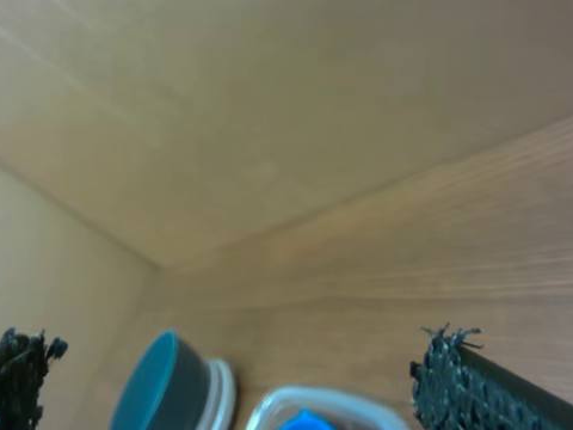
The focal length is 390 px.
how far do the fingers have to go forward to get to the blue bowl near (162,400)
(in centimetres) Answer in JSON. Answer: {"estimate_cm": 23.4}
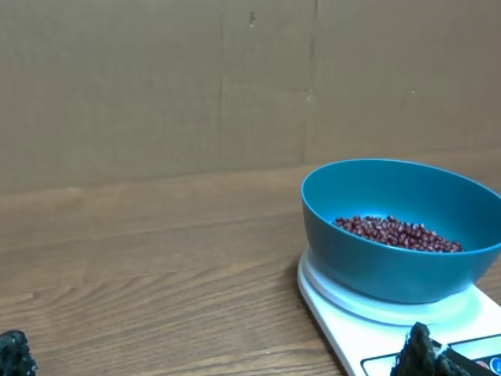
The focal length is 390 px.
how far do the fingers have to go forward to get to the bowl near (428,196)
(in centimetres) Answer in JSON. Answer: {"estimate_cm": 28.1}
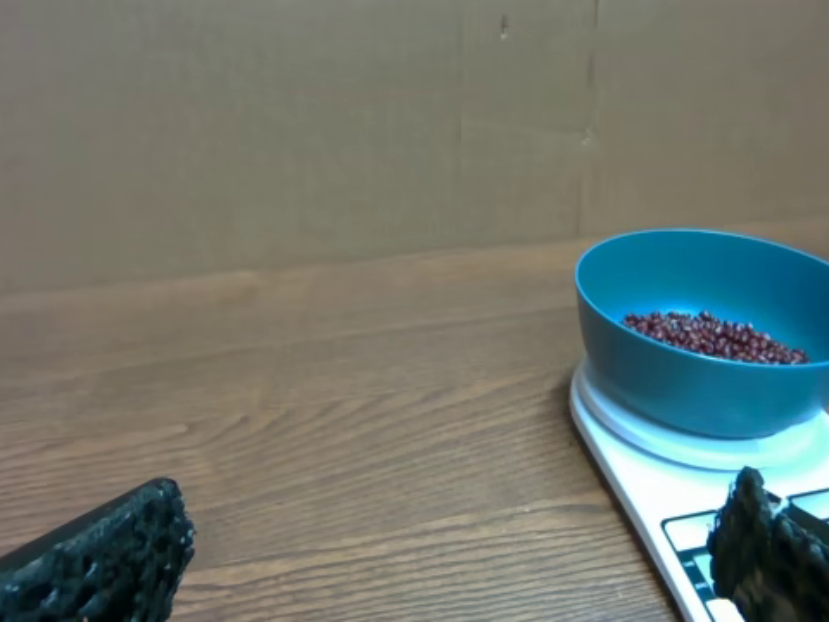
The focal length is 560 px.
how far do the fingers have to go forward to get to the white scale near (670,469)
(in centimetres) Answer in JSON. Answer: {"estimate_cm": 16.9}
